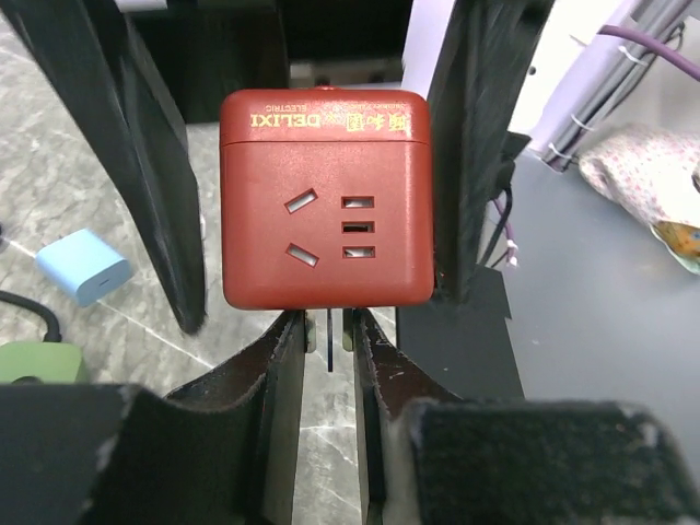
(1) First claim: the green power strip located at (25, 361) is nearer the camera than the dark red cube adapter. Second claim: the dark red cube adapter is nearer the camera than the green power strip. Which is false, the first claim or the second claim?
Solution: the first claim
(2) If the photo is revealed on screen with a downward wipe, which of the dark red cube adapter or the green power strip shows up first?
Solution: the dark red cube adapter
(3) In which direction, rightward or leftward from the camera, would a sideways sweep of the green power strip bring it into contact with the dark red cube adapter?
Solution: rightward
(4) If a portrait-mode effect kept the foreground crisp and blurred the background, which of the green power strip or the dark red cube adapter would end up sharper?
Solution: the dark red cube adapter
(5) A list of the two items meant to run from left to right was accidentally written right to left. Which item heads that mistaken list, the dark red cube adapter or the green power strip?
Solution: the dark red cube adapter
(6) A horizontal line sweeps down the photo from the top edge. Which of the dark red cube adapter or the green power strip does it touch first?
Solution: the dark red cube adapter
